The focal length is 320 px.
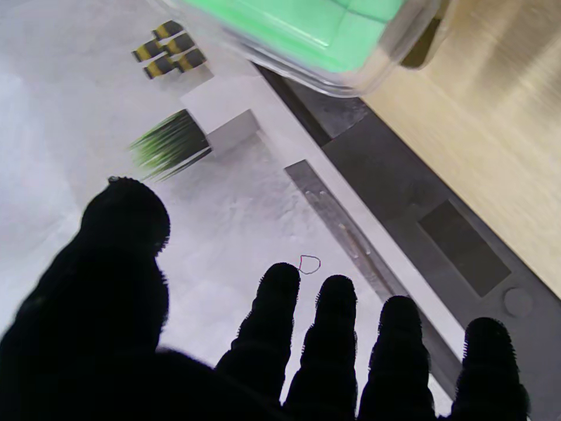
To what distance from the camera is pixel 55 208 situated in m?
0.511

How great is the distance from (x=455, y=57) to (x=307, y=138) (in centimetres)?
26.2

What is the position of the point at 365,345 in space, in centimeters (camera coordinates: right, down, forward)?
(10.6, 16.8, 39.1)

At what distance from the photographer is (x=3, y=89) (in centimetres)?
60.4

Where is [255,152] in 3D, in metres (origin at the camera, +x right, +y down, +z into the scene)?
(-0.036, -0.085, 0.466)

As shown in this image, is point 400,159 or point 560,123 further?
point 400,159

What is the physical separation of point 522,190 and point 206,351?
0.381m

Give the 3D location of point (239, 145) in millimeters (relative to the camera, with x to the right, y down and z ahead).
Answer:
(-59, -96, 472)

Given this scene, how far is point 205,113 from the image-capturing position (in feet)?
1.618

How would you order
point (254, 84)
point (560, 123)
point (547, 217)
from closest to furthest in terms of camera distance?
point (560, 123) → point (547, 217) → point (254, 84)

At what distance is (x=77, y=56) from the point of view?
1.937 ft

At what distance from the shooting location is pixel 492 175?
26.8 cm

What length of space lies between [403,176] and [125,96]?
472 millimetres

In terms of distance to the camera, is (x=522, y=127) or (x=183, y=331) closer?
(x=522, y=127)

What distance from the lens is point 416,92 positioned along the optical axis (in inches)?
11.03

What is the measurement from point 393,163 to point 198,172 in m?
0.276

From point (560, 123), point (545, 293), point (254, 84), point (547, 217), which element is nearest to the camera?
point (560, 123)

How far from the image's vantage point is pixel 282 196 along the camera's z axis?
0.444m

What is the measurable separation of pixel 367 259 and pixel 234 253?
17.7 cm

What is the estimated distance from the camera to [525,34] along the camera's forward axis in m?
0.158

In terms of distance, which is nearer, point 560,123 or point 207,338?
point 560,123

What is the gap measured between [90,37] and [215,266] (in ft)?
1.647

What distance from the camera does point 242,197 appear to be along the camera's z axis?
1.479 feet
